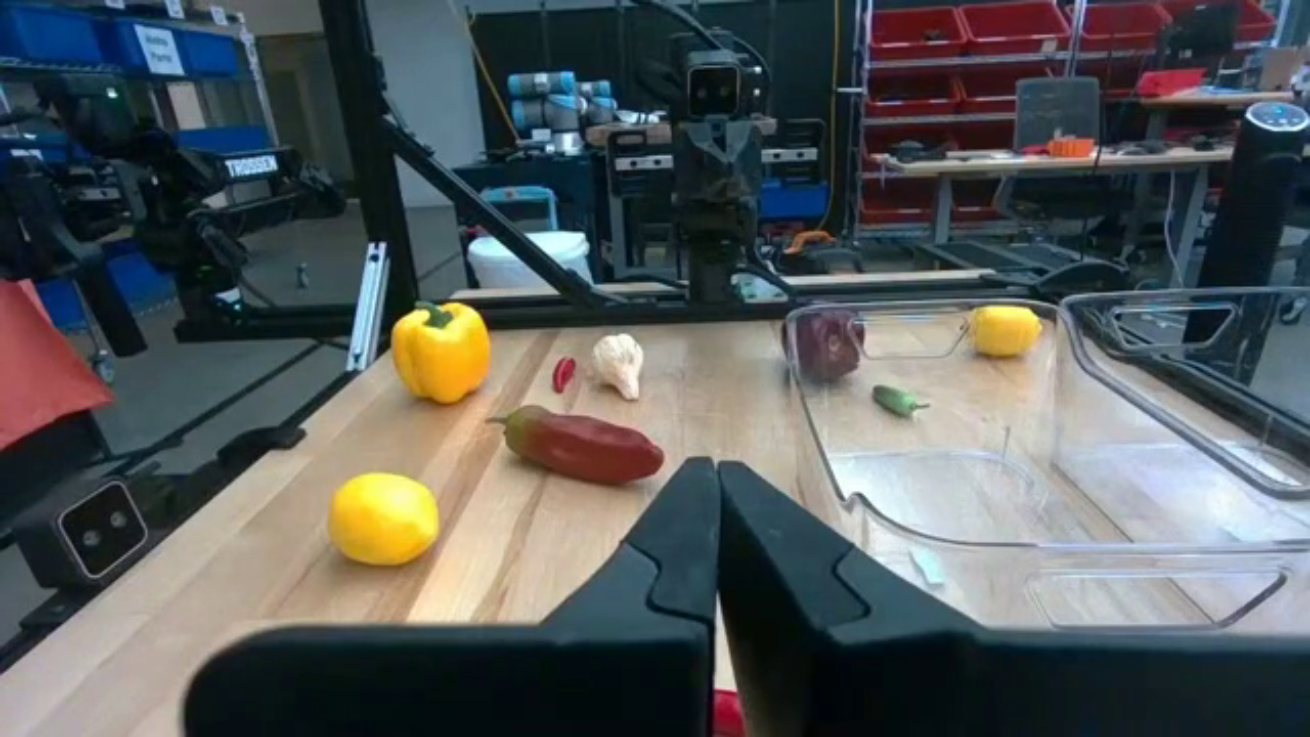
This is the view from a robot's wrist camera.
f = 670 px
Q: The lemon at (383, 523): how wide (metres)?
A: Roughly 0.056 m.
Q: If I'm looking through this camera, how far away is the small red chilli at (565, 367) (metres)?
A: Somewhere near 0.624 m.
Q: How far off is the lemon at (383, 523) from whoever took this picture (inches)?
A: The depth is 14.0 in.
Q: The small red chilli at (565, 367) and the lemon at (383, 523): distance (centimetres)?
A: They're about 28.8 cm apart.
